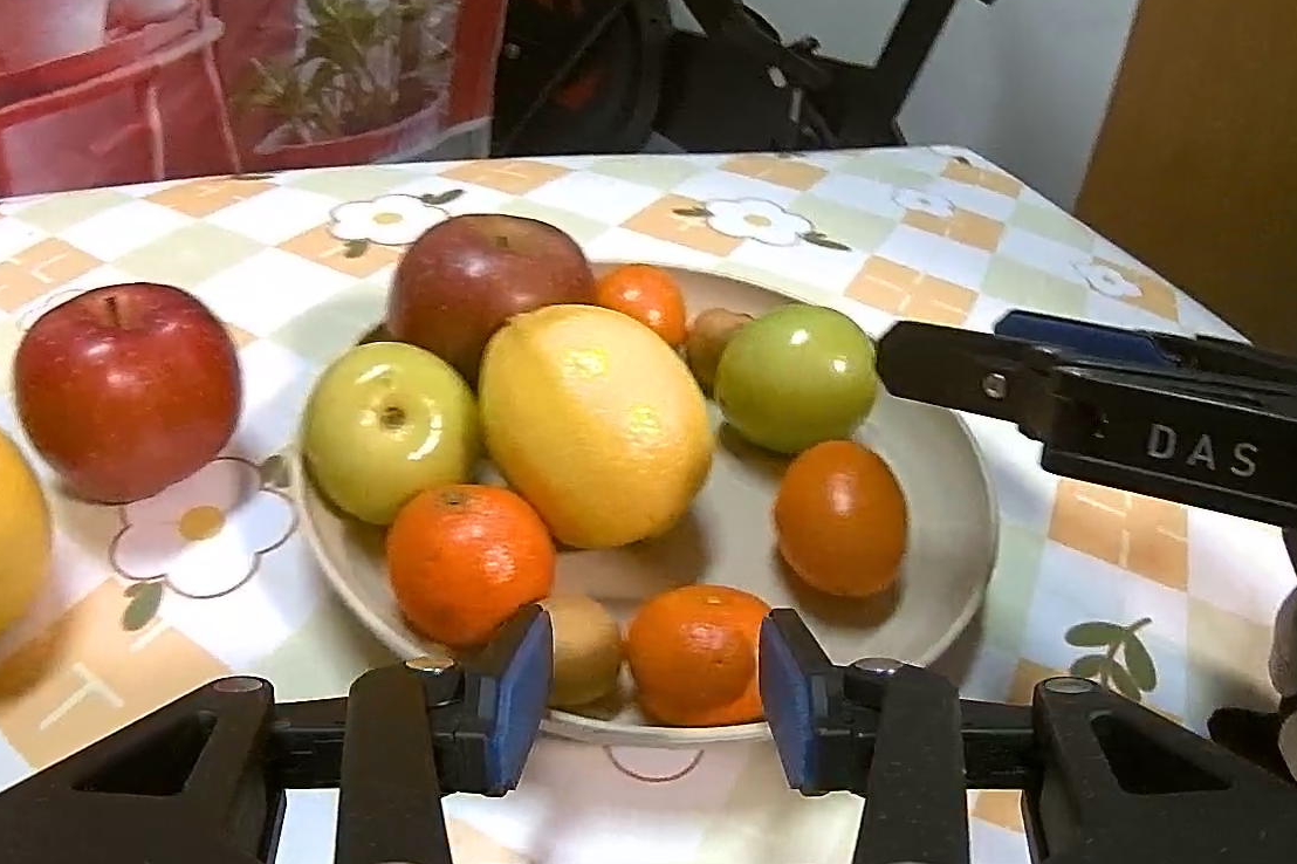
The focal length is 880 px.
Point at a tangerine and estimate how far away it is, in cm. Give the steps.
Location: (469, 550)
Edges: (400, 608), (530, 506)
Size in pixels = √((530 − 400)² + (608 − 506)²) = 165 px
True size ≈ 3.8 cm
Depth = focal length × true size / size in pixels = 880 × 3.8 / 165 = 20.3 cm
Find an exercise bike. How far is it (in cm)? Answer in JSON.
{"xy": [599, 69], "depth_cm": 129.7}
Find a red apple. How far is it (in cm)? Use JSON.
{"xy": [125, 376], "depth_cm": 19.7}
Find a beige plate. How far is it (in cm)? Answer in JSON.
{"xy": [724, 540], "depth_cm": 24.4}
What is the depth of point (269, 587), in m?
0.213
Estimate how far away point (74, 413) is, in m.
0.191
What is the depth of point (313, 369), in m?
0.290
